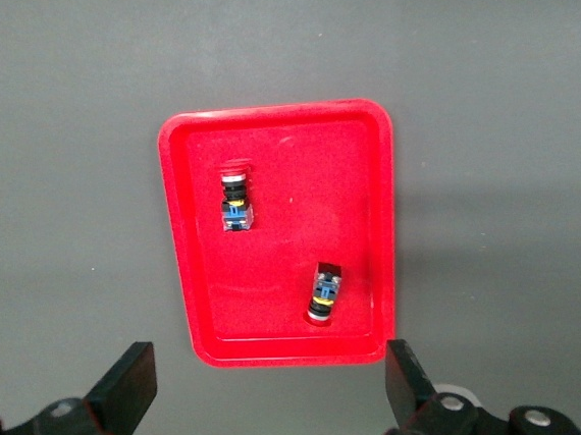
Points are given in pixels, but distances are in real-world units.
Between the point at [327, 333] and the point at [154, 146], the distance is 13.1 inches.
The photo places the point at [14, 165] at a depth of 19.8 inches.
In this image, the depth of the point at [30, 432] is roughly 4.1 inches.
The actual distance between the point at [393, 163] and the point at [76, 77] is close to 15.3 inches.
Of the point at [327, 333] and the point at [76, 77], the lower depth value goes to the point at [76, 77].
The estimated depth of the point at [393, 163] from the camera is 18.4 inches.
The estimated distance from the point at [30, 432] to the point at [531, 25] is 20.6 inches.
